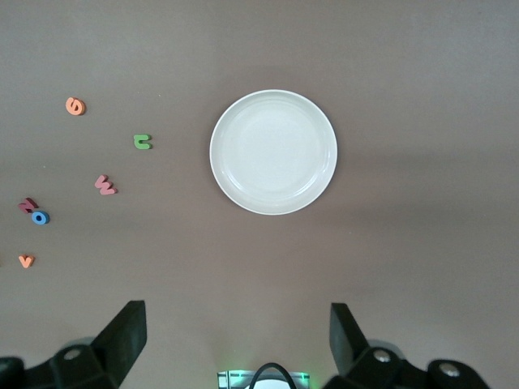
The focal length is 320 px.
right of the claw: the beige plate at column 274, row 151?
yes
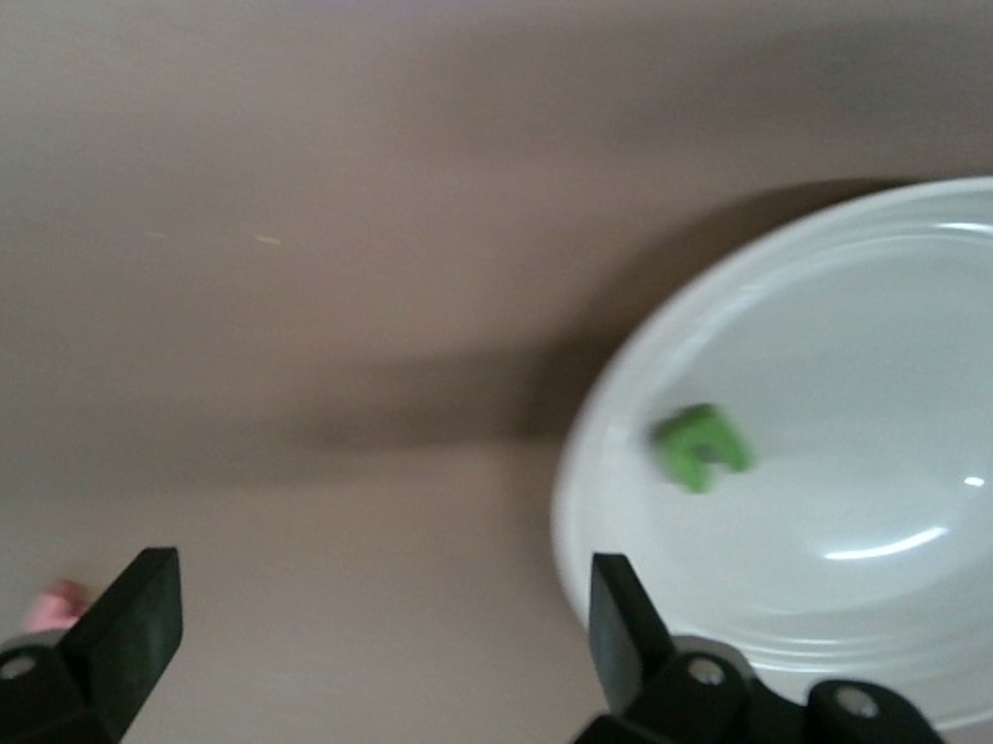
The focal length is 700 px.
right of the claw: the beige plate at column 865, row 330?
yes
